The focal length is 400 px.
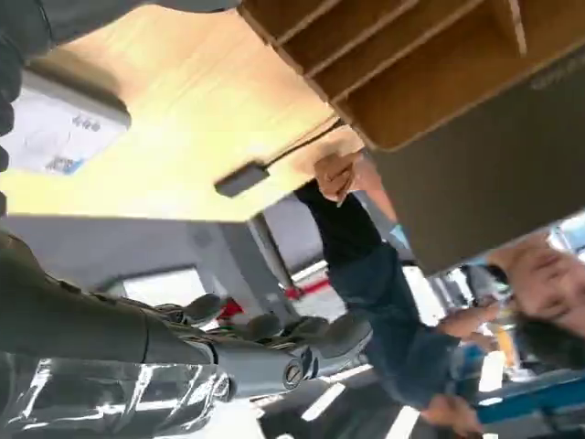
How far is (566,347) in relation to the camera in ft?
2.535

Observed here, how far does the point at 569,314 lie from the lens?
0.780 meters

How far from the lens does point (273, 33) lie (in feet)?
0.627

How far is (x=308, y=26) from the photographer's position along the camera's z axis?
0.214m

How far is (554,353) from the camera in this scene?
78.2cm

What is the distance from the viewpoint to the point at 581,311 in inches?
30.41

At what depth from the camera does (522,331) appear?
0.843 metres

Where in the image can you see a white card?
(61, 127)
